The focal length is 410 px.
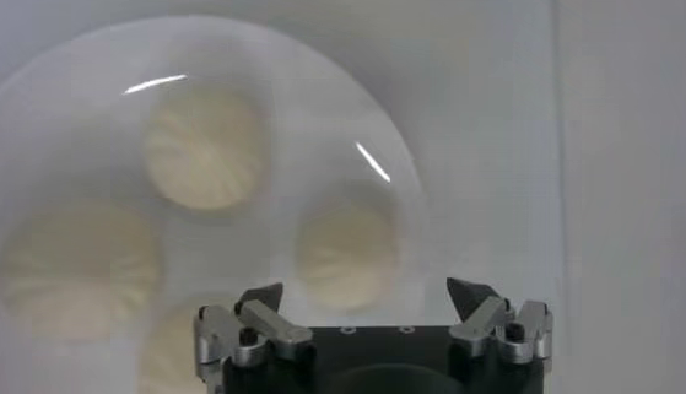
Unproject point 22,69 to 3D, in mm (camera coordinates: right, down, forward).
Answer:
(-177, -70, 224)

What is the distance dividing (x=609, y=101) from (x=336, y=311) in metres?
0.41

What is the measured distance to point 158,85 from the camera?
10.45 inches

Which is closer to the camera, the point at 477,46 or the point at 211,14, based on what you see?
the point at 211,14

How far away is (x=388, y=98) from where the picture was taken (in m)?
0.35

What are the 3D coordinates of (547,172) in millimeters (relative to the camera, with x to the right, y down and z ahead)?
(222, -27, 432)

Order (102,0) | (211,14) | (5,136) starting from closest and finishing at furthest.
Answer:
(5,136), (102,0), (211,14)

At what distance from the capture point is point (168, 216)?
10.72 inches

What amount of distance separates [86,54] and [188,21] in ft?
0.21

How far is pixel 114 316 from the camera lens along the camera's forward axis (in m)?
0.26

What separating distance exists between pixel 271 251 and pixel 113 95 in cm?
14.6

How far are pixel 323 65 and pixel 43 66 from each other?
171mm

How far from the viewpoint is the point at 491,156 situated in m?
0.40

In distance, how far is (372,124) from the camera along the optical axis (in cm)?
31.5

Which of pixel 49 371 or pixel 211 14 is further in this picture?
pixel 211 14

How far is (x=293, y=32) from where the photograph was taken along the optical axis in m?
0.32

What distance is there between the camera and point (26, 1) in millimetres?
250

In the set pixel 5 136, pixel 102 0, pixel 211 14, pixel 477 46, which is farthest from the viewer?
pixel 477 46

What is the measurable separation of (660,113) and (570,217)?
0.22 metres

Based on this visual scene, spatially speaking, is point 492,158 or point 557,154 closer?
point 492,158

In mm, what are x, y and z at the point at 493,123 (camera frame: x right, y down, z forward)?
(152, -74, 403)

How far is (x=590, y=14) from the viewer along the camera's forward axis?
0.47 m

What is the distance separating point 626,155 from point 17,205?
0.58m
